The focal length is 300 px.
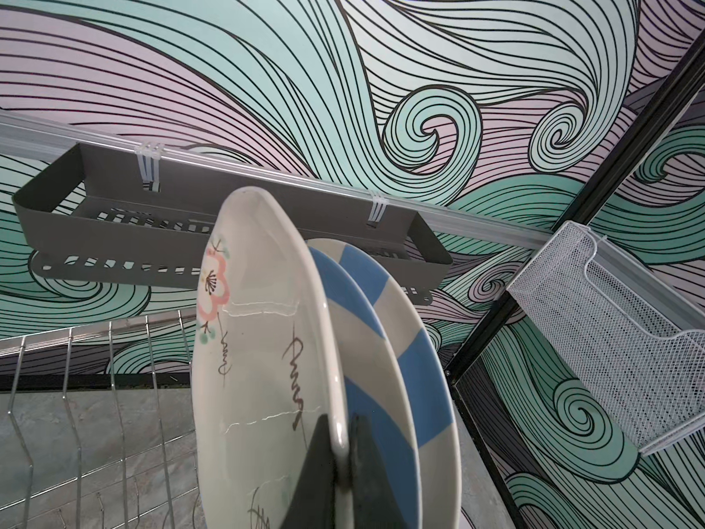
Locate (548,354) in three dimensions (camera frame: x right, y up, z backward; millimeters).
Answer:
(376, -161, -591)

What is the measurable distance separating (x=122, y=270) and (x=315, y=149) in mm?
248

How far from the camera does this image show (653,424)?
1.227ft

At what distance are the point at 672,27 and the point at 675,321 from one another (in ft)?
1.178

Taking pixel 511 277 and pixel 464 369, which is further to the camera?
pixel 464 369

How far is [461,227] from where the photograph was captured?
18.74 inches

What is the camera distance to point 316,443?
79 millimetres

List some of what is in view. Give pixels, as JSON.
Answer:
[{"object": "blue-and-white striped plates", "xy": [369, 291]}, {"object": "cream doodle plate", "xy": [264, 343]}]

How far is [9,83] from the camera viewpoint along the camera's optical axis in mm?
273

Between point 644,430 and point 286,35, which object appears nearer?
point 286,35

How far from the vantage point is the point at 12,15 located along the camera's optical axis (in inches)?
9.75

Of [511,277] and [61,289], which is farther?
[511,277]

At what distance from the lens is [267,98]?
1.100 feet

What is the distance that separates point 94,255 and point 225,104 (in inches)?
7.90

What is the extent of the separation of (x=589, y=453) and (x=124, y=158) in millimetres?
779

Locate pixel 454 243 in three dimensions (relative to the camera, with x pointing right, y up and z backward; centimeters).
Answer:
(18.5, 3.6, -54.6)

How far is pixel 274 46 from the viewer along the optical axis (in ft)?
1.013

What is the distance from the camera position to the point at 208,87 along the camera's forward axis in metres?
0.314
